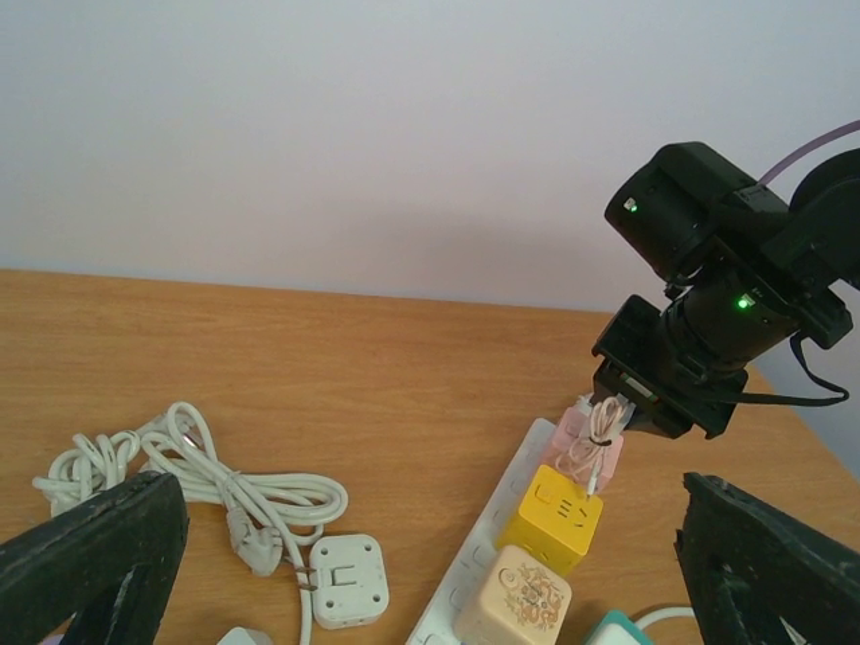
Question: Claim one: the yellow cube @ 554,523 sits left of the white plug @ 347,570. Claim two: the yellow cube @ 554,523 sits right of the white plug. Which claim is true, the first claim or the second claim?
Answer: the second claim

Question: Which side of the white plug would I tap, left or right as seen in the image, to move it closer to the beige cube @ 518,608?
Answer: left

